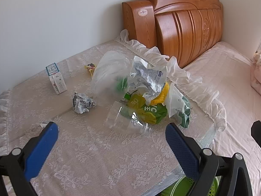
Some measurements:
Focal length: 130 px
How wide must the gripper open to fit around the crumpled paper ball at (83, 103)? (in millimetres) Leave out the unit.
62
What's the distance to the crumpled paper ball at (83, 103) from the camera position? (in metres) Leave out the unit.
0.335
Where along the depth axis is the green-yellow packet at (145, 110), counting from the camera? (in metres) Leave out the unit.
0.301
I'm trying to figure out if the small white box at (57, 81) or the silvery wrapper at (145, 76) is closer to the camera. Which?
silvery wrapper
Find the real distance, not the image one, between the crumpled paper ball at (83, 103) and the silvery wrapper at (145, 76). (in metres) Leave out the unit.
0.172
